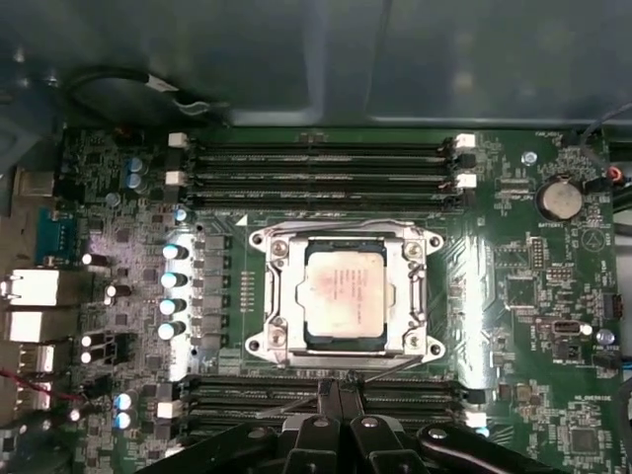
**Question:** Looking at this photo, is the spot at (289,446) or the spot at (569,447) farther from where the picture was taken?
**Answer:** the spot at (569,447)

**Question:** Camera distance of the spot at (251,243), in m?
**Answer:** roughly 0.212 m

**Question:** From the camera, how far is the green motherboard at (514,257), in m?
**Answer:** roughly 0.208 m

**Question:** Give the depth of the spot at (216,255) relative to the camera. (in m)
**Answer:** roughly 0.208 m

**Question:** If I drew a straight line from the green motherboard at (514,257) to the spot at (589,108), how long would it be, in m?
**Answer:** roughly 0.082 m

